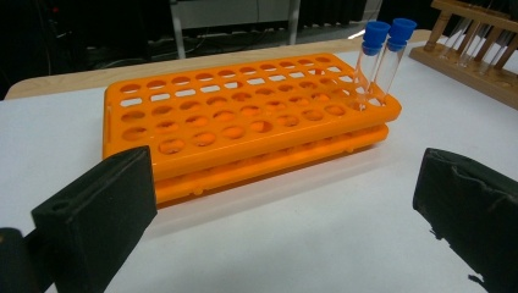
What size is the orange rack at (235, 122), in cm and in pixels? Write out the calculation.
True span ≈ 24.1 cm
Edge pixels: (103, 148), (394, 100)
Span in pixels = √((394 - 103)² + (148 - 100)²) = 295 px
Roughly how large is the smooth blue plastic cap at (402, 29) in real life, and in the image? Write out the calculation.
True span ≈ 1.5 cm
Edge pixels: (392, 25), (412, 33)
Span in pixels = √((412 - 392)² + (33 - 25)²) = 22 px
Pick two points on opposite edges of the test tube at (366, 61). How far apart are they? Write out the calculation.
True span ≈ 5.8 cm
Edge pixels: (357, 95), (378, 22)
Span in pixels = √((378 - 357)² + (95 - 22)²) = 76 px
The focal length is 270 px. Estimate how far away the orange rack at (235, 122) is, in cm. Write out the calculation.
Depth = focal length · true span / span in pixels = 270 · 24.1 / 295 = 22.1 cm
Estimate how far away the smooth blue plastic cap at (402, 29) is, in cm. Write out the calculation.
Depth = focal length · true span / span in pixels = 270 · 1.5 / 22 = 18.4 cm
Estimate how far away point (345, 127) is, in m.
0.218
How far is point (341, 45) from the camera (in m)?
0.514
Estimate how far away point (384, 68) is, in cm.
21.2
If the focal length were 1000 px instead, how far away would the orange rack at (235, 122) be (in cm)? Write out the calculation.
Depth = focal length · true span / span in pixels = 1000 · 24.1 / 295 = 81.7 cm
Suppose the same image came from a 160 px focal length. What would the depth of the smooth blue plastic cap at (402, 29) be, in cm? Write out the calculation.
Depth = focal length · true span / span in pixels = 160 · 1.5 / 22 = 10.9 cm
